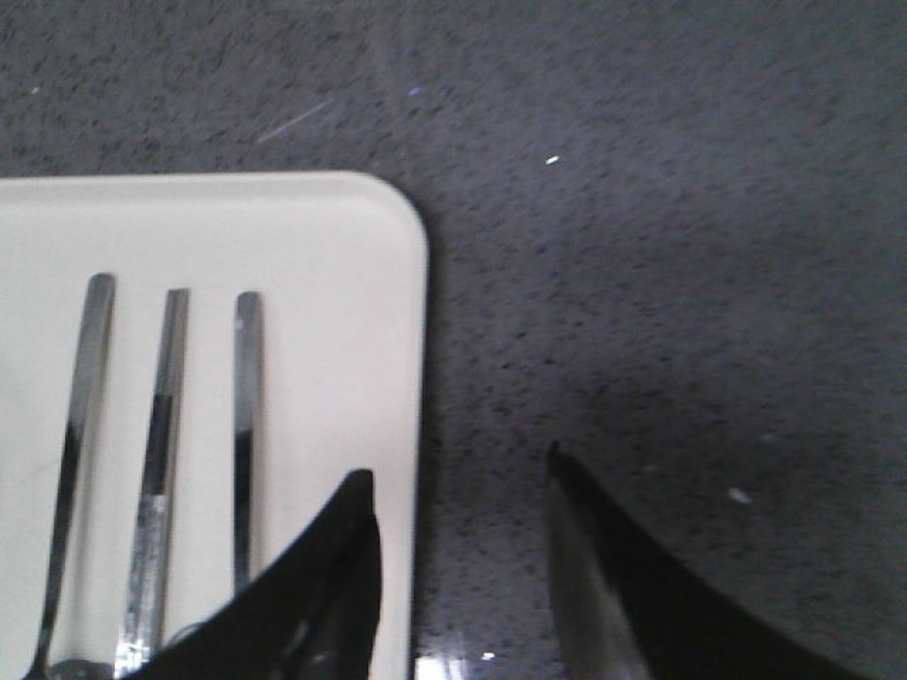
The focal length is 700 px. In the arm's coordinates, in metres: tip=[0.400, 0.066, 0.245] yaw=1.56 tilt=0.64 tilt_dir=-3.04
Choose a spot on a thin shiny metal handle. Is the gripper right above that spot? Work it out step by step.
Thin shiny metal handle: pixel (89, 369)
Where the gripper would land: (496, 517)
Offset right in the image ≈ -0.150 m
Offset up in the image ≈ 0.056 m
Image right, in the arm's axes = (cos(yaw), sin(yaw)) = (cos(1.56), sin(1.56)) = (0.011, 1.000)
Image up, in the arm's axes = (-sin(yaw), cos(yaw)) = (-1.000, 0.011)
Move = offset right × image right + offset up × image up = -0.150 × (0.011, 1.000) + 0.056 × (-1.000, 0.011) = (-0.058, -0.149) m
Goal = tip + move = (0.400, 0.066) + (-0.058, -0.149) = (0.342, -0.083) m
Length of the move = √((-0.058)² + (-0.149)²) = 0.160 m
Lined up (within 0.02 m)? 0.160 ≥ 0.02, so no
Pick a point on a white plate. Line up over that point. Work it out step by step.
White plate: pixel (329, 244)
Where the gripper would land: (496, 517)
Offset right in the image ≈ -0.060 m
Offset up in the image ≈ 0.102 m
Image right, in the arm's axes = (cos(yaw), sin(yaw)) = (cos(1.56), sin(1.56)) = (0.011, 1.000)
Image up, in the arm's axes = (-sin(yaw), cos(yaw)) = (-1.000, 0.011)
Move = offset right × image right + offset up × image up = -0.060 × (0.011, 1.000) + 0.102 × (-1.000, 0.011) = (-0.103, -0.059) m
Goal = tip + move = (0.400, 0.066) + (-0.103, -0.059) = (0.297, 0.007) m
Length of the move = √((-0.103)² + (-0.059)²) = 0.119 m
Already lined up (within 0.02 m)? 0.119 ≥ 0.02, so no
